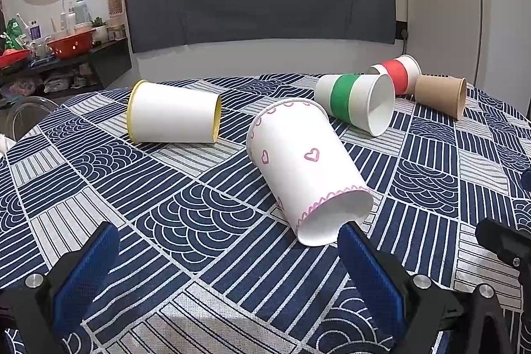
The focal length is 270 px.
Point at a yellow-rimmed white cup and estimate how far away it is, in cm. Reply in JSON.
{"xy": [173, 119], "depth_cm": 26.9}
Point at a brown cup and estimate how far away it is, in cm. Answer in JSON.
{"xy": [440, 93], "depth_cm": 32.0}
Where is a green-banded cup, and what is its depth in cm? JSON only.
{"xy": [354, 101], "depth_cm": 27.8}
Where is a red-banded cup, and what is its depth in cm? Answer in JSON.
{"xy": [398, 73], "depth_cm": 37.2}
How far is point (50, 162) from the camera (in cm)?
28.3
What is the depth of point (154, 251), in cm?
17.2
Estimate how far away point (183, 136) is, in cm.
27.9
